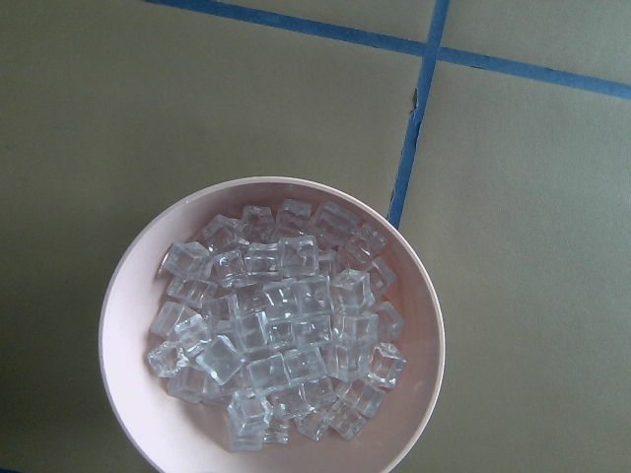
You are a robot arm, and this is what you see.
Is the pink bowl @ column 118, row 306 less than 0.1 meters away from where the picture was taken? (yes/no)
no
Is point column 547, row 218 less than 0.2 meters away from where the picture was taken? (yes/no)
no
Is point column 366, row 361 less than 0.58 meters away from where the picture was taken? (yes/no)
yes
